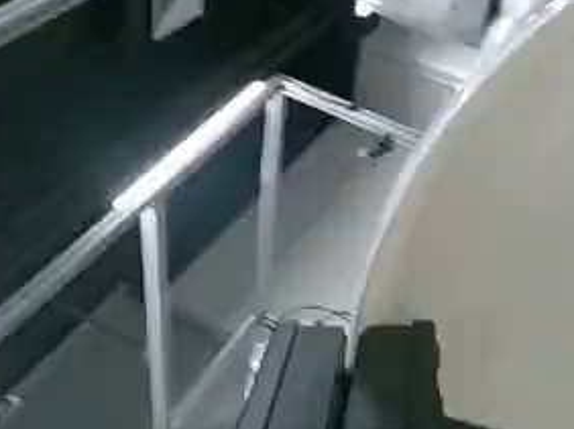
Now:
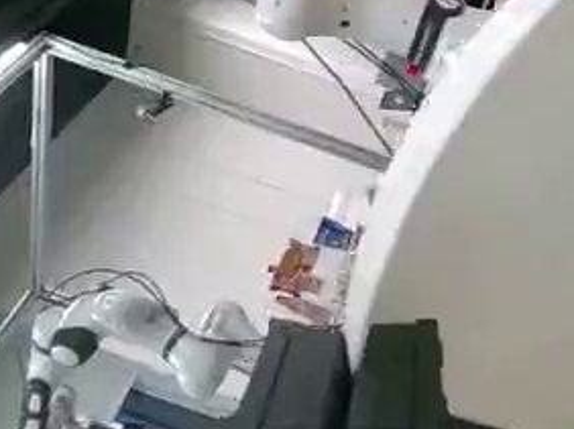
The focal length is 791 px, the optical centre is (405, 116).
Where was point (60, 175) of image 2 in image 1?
[286, 210]
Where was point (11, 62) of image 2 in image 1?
[249, 100]
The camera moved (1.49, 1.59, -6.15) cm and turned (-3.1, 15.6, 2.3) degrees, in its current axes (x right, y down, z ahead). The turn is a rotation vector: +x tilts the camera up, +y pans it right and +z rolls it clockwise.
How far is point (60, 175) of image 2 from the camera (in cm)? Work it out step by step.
Match in image 1: (286, 210)
Lens distortion: small
With the camera's turn undone = (286, 210) rotated by (3.1, -15.6, -2.3) degrees = (55, 182)
Disparity in y = 182 - 175 = 7 px, too small to triangulate
Estimated depth ≈ 545.7 cm
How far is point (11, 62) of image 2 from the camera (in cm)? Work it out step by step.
Match in image 1: (249, 100)
Lens distortion: small
With the camera's turn undone = (249, 100) rotated by (3.1, -15.6, -2.3) degrees = (4, 65)
Disparity in x = 4 - 11 = -7 px, too small to triangulate
Estimated depth ≈ 208.0 cm
